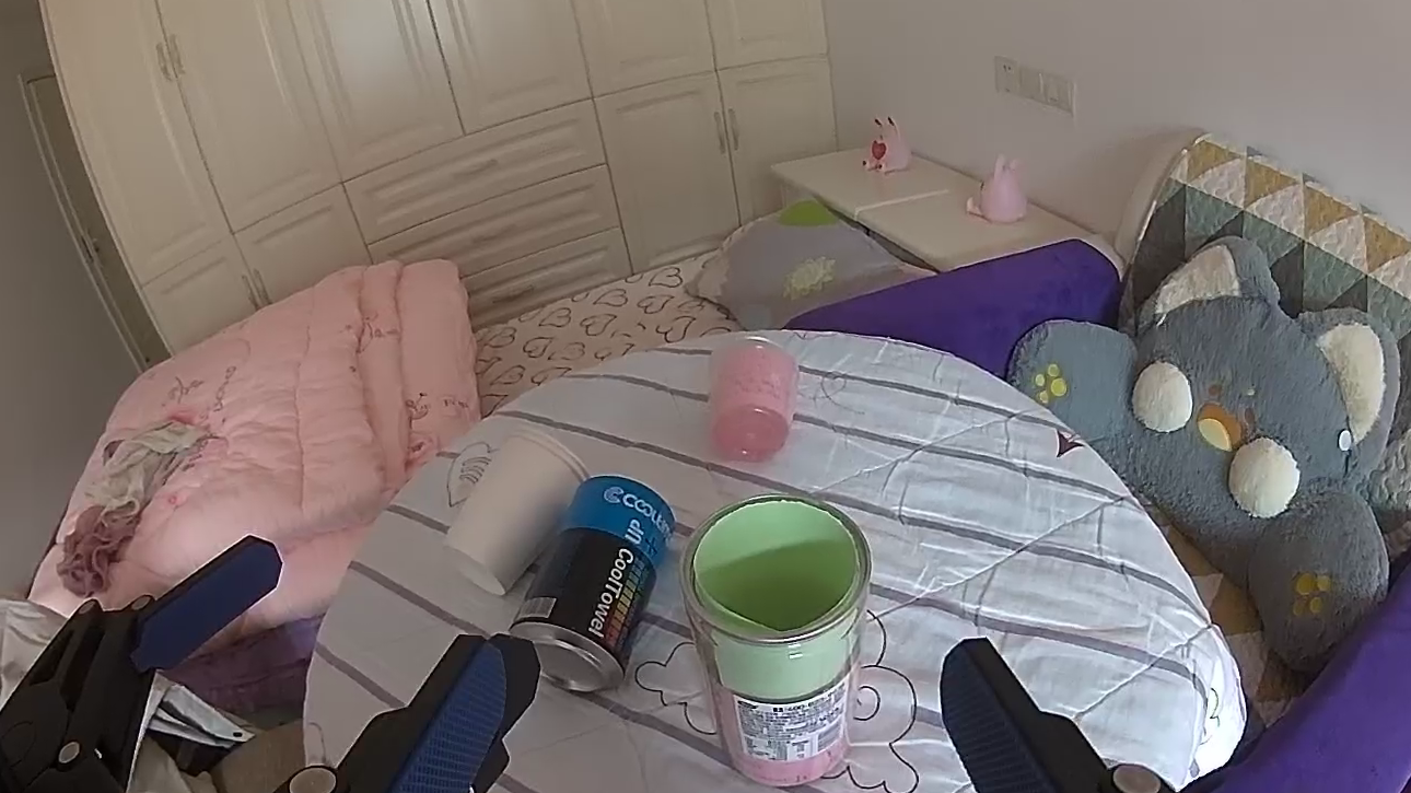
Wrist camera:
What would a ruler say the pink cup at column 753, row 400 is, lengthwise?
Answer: 8.8cm
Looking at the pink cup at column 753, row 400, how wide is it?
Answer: 5.6cm
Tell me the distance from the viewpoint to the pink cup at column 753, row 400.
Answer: 43.8cm
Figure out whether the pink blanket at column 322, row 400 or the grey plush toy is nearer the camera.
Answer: the grey plush toy
